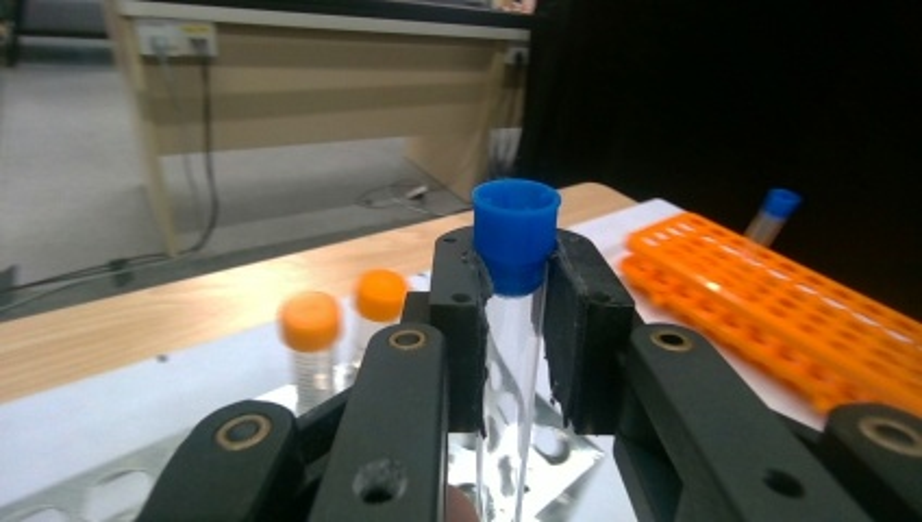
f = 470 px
Suppose a cable pulls the orange cap at (309, 312) and the blue cap at (522, 251) toward the lens at the same speed. Does the blue cap at (522, 251) arrive first?
Options: yes | no
yes
To avoid crossing, the arm entering from the image's right edge should take which object, the orange cap at (309, 312) or the blue cap at (522, 251)?
Options: the orange cap | the blue cap
the blue cap
